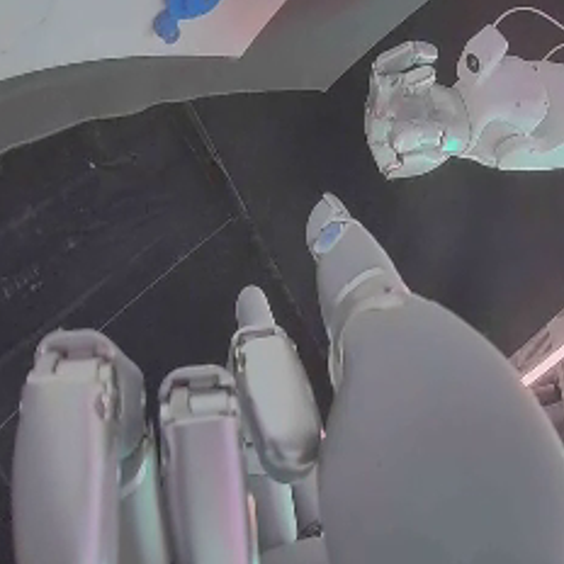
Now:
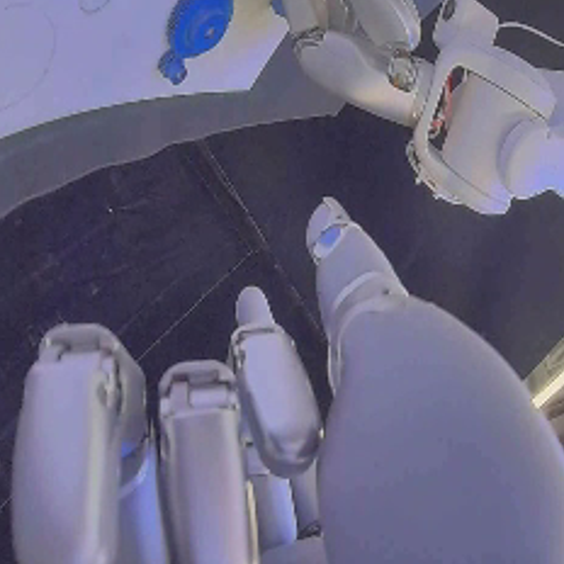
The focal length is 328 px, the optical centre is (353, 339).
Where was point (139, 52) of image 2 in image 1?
[135, 9]
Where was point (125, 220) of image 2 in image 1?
[106, 175]
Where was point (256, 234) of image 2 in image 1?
[237, 202]
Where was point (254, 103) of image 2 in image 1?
[243, 70]
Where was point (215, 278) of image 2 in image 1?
[193, 242]
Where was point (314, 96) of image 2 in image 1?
[305, 69]
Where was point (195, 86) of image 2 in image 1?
[187, 47]
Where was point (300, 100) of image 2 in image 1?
[290, 73]
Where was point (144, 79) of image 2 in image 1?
[138, 35]
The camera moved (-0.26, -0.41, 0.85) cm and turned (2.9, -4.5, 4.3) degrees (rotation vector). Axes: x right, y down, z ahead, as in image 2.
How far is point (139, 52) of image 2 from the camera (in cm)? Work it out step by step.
Same point in image 1: (135, 9)
Lens distortion: too large to triangulate
Depth ≈ 19.2 cm
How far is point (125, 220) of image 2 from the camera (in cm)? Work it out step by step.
Same point in image 1: (106, 175)
Lens distortion: too large to triangulate
Depth ≈ 65.0 cm
